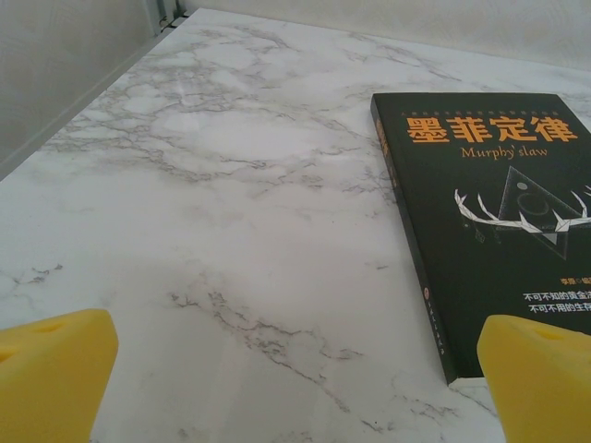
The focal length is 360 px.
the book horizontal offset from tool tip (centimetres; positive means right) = +12.0
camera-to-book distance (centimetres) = 22.5
